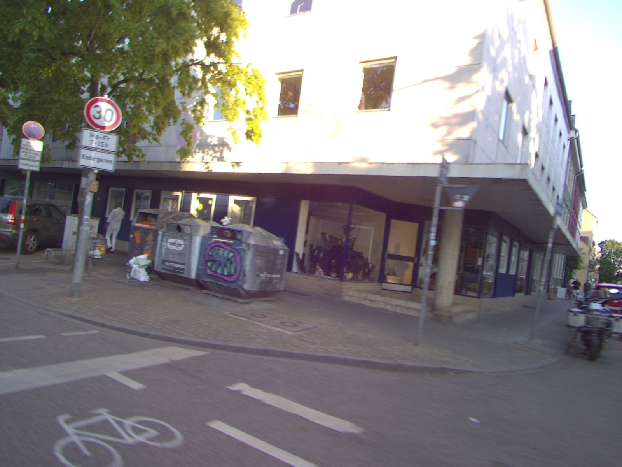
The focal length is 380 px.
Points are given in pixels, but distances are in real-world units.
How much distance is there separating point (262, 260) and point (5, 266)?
6840 mm

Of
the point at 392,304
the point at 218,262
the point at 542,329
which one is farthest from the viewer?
the point at 542,329

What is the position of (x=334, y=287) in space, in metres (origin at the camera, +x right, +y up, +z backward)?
(0.68, -1.49, -10.99)

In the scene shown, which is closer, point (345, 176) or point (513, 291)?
point (345, 176)

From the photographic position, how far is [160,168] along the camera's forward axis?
13.0 metres

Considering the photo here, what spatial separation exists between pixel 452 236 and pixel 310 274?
429cm

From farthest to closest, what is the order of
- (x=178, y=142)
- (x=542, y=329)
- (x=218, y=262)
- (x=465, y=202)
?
(x=178, y=142) > (x=542, y=329) > (x=218, y=262) > (x=465, y=202)

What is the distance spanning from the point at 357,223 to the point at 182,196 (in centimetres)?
681

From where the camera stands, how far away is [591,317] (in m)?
8.18

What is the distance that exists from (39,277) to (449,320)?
383 inches

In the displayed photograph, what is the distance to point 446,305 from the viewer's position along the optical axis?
9439 millimetres

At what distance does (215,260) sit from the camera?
850 cm

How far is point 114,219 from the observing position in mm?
14729

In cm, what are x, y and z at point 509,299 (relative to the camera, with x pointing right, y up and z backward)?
(783, -252, -1502)

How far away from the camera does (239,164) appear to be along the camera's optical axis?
13.3 m

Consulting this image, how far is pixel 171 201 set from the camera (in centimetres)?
1588

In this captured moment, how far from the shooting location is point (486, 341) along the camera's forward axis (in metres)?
8.27

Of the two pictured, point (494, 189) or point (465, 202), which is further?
point (494, 189)

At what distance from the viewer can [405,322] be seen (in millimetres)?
8962

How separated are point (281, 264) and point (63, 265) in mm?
6387

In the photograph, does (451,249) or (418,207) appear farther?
(418,207)

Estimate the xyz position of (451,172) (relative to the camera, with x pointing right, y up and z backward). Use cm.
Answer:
(296, 123, -809)

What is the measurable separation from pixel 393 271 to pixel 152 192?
10.0 metres
